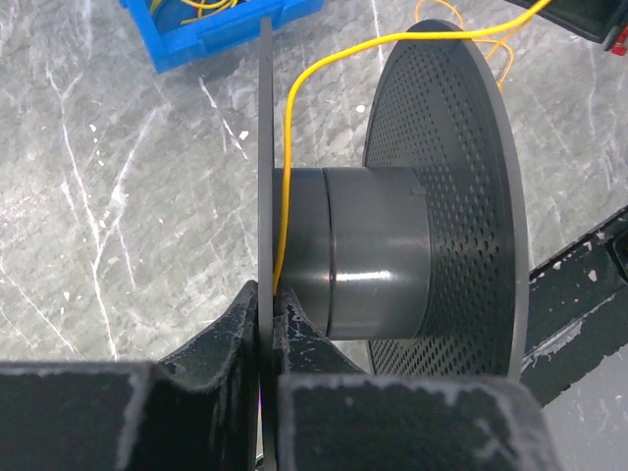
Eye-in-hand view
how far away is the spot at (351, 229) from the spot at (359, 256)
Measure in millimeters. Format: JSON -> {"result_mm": 11}
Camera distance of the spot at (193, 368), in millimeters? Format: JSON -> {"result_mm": 73}
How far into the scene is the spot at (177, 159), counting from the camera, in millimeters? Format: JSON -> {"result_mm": 366}
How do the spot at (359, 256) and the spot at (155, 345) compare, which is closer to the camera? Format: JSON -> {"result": "spot at (359, 256)"}
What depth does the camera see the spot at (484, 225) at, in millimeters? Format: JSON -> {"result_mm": 133}
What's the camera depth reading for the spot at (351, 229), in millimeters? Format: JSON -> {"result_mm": 167}
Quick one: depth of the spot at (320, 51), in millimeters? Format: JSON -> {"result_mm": 394}
